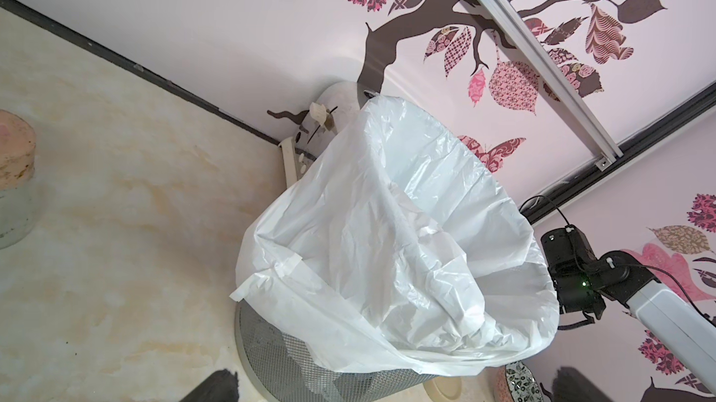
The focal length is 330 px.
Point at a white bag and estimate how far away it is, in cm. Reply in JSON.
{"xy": [393, 264], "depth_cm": 21.3}
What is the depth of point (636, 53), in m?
0.664
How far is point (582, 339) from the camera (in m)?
0.801
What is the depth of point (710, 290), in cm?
65.9
